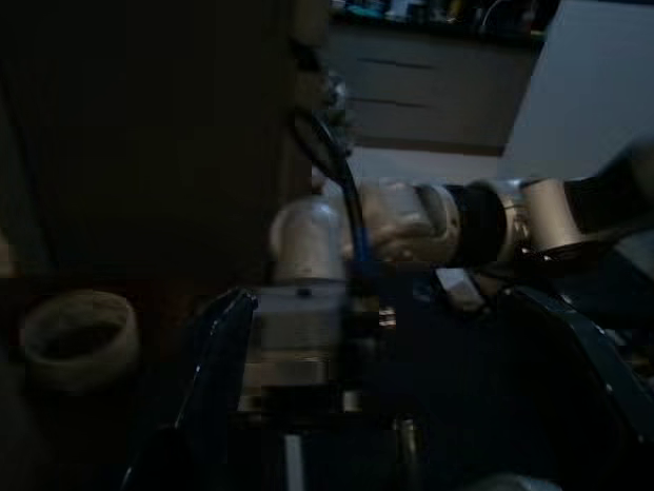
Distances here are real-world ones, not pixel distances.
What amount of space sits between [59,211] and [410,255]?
0.863m

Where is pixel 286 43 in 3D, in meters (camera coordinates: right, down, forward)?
(-0.078, -0.398, 0.838)

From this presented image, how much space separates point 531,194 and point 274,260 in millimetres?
186

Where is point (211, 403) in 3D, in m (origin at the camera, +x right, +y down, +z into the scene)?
(-0.021, 0.028, 0.077)

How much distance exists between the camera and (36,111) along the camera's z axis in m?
0.832

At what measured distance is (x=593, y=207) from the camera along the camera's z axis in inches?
10.91

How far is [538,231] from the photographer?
0.291 m

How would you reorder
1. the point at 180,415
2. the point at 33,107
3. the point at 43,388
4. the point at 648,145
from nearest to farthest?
the point at 180,415 < the point at 648,145 < the point at 43,388 < the point at 33,107

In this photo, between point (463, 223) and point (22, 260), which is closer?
point (463, 223)

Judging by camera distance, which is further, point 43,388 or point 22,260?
point 22,260

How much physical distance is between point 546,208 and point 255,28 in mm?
726

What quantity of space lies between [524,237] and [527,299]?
22.1 centimetres

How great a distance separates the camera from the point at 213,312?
90 mm

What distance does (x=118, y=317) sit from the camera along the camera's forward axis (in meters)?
0.415

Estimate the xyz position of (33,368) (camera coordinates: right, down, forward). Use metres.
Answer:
(-0.237, 0.099, 0.347)

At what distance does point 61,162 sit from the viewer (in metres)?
0.859

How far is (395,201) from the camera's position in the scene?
28.1 cm

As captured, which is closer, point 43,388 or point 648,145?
point 648,145

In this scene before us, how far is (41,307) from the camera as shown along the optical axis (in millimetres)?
404

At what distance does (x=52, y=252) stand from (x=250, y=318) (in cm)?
99.9

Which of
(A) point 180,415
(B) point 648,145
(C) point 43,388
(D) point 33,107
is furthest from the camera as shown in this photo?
(D) point 33,107

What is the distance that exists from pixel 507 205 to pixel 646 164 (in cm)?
8.2

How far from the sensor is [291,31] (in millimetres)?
833
